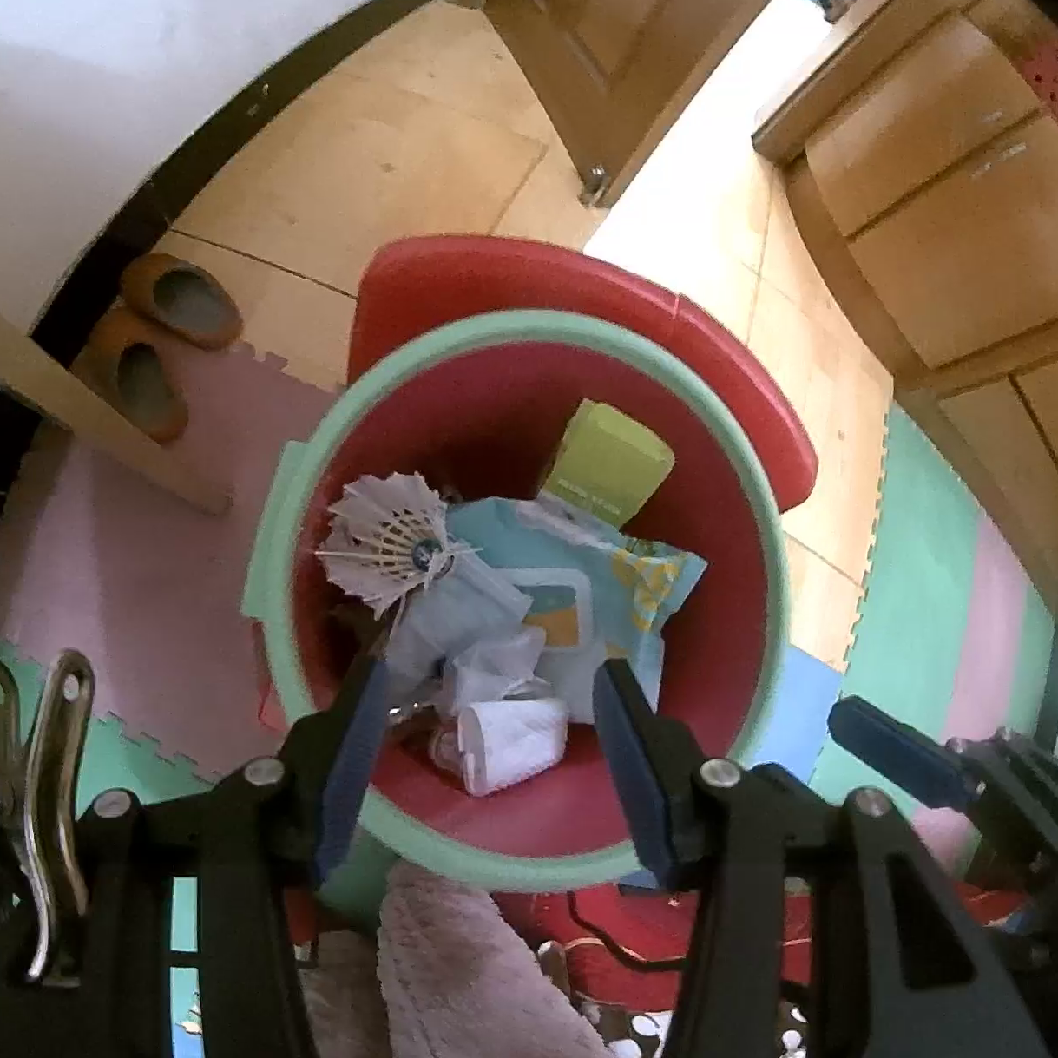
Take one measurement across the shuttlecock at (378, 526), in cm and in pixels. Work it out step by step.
Actual span ≈ 5.7 cm
Endpoints: (353, 482), (413, 589)
Span in the image = √((413 − 353)² + (589 − 482)²) = 123 px
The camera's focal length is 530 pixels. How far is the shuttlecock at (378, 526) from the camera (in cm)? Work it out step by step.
Depth = focal length × actual span ÷ span in the image = 530 × 5.7 ÷ 123 = 24.6 cm
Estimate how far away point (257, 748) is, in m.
0.606
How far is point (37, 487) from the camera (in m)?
0.560
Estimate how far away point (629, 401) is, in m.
0.252
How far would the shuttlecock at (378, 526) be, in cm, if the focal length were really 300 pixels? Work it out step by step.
Depth = focal length × actual span ÷ span in the image = 300 × 5.7 ÷ 123 = 13.9 cm
